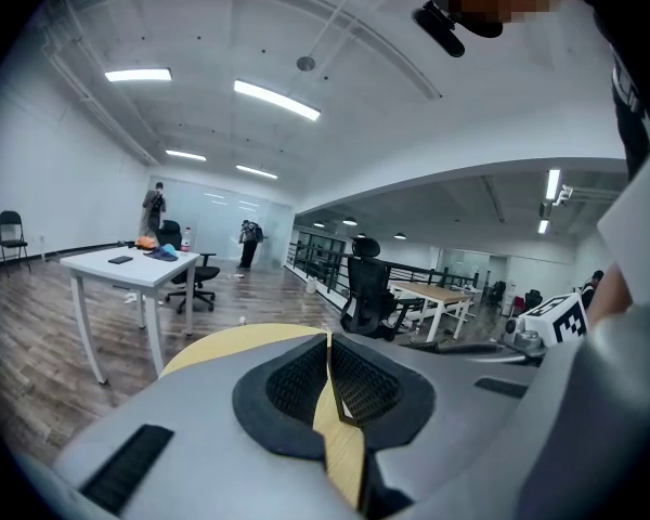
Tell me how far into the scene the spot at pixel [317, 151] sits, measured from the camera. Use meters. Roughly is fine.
4.05 m
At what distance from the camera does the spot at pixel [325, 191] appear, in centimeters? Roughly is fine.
406 cm
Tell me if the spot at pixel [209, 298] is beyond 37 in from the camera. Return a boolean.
true
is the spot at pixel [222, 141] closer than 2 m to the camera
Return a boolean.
false
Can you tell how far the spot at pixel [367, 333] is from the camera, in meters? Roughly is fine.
1.22 m
